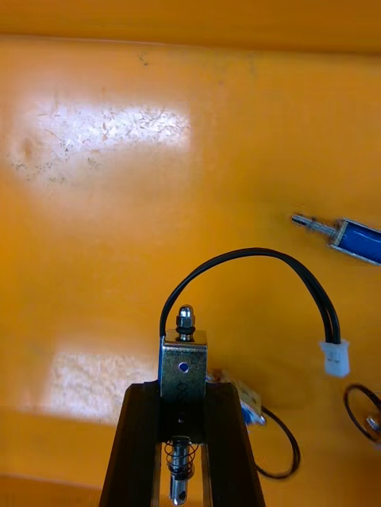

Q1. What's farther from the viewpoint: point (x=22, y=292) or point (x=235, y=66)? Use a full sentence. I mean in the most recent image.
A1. Of the two, point (x=22, y=292) and point (x=235, y=66), the farther is point (x=22, y=292).

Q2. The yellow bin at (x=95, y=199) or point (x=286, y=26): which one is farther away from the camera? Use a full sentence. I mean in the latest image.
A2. Of the yellow bin at (x=95, y=199) and point (x=286, y=26), the camera is farther from the yellow bin at (x=95, y=199).

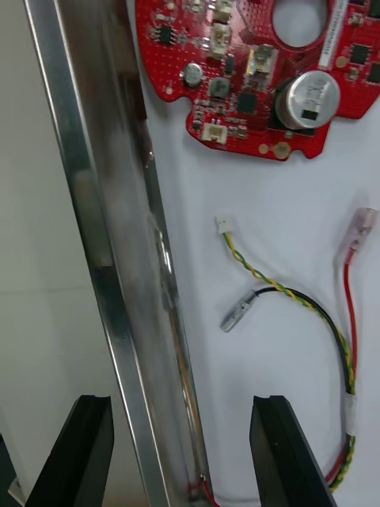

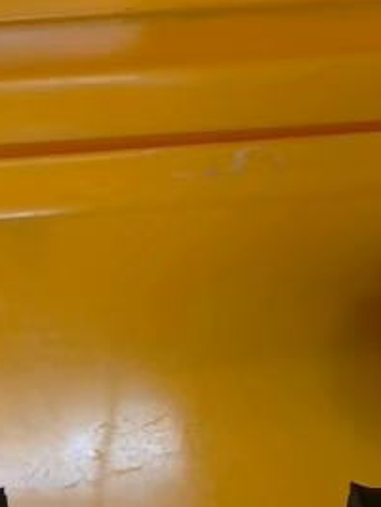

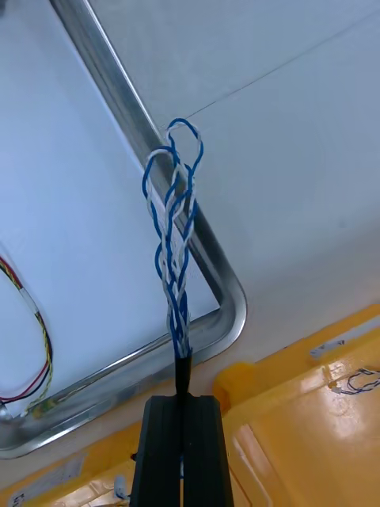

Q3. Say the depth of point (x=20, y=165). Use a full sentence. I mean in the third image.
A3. Point (x=20, y=165) lies at roughly 17.1 centimetres from the camera.

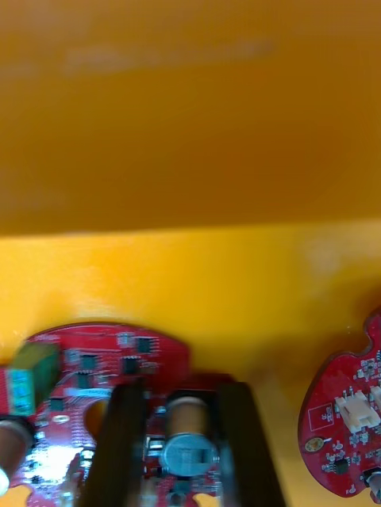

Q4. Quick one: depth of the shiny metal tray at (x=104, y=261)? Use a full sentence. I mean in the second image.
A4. Judging by eye, the shiny metal tray at (x=104, y=261) is 10.8 centimetres from the camera.

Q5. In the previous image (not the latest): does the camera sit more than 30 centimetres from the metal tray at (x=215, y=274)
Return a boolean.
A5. False

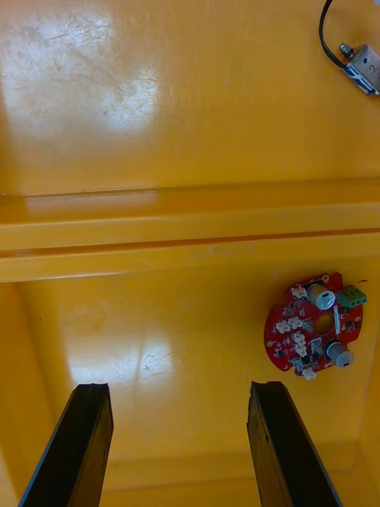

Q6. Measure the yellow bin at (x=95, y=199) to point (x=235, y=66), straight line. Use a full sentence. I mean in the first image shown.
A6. The actual distance between the yellow bin at (x=95, y=199) and point (x=235, y=66) is close to 9.7 centimetres.

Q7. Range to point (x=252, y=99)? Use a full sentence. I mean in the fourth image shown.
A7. Point (x=252, y=99) sits 24.9 centimetres from the camera.

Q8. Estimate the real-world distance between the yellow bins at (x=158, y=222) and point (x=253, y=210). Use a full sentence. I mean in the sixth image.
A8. The yellow bins at (x=158, y=222) and point (x=253, y=210) sit about 5.2 centimetres from each other.

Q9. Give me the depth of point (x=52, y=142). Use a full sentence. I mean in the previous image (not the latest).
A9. From where the picture was taken, point (x=52, y=142) is about 8.3 centimetres away.

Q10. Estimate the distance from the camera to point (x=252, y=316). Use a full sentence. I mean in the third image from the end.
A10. Point (x=252, y=316) is at a depth of 27.8 centimetres.

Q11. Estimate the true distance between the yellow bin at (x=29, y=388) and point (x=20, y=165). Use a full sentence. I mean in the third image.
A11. The estimated distance from point (x=20, y=165) to the yellow bin at (x=29, y=388) is 12.0 centimetres.

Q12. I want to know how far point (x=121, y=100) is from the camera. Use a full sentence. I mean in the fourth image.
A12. Measured from the camera, point (x=121, y=100) is 23.2 centimetres away.

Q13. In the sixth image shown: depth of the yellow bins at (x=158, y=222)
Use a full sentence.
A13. The image puts the yellow bins at (x=158, y=222) at a depth of 17.1 centimetres.

